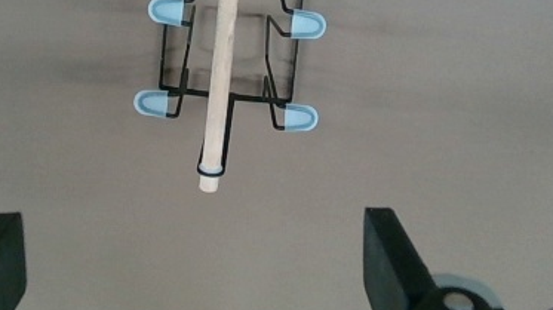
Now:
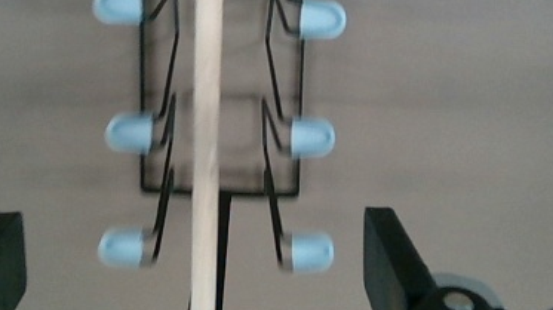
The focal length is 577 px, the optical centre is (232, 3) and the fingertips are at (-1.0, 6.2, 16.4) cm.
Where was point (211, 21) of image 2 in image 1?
out of view
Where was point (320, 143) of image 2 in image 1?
[314, 29]
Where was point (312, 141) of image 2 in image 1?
[308, 27]
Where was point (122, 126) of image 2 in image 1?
[160, 4]
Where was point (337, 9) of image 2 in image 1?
out of view
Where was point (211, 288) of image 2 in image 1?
[220, 135]
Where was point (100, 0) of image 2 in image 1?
out of view
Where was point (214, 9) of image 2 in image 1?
out of view
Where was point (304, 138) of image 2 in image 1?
[302, 24]
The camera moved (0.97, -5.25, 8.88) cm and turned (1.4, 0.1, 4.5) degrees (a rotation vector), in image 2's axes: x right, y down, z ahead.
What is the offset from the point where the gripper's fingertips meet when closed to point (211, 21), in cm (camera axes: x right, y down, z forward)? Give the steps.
Same point in image 1: out of view, so can't triangulate
Estimated depth ≈ 27.2 cm
Right of the camera = (x - centre x) * depth / focal length = (211 - 232) * 27.2 / 577 = -1.0 cm
Down from the camera = (y - centre y) * depth / focal length = (21 - 3) * 27.2 / 577 = 0.8 cm
From the fingertips = (right, down, depth) - fingertips = (-1.0, 0.8, 27.2) - (-1.0, 6.2, 16.4) = (0.0, -5.4, 10.8) cm
If I closed now, would that point be between the fingertips? no
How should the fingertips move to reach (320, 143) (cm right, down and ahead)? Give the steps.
Same point in image 1: (314, 29)
Lens distortion: small
Without the rotation = (314, 29) rotated by (-1.4, -0.1, -4.5) degrees = (315, 37)
Parallax in y = 37 - 143 = -106 px
Pixels from centre = 37 - 3 = 34 px
Depth = (focal length * move down - pixels from centre * move ahead) / parallax = (577 * (-5.25) - 34 * 8.88) / (-106) = (-3029.25 - 301.92) / (-106) = -3331.17 / (-106) = 31.4 cm
Right of the camera = (x - centre x) * depth / focal length = (320 - 232) * 31.4 / 577 = 4.8 cm
Down from the camera = (y - centre y) * depth / focal length = (143 - 3) * 31.4 / 577 = 7.6 cm
From the fingertips = (right, down, depth) - fingertips = (4.8, 7.6, 31.4) - (-1.0, 6.2, 16.4) = (5.8, 1.4, 15.0) cm
If I closed now, would that point be between the fingertips? no
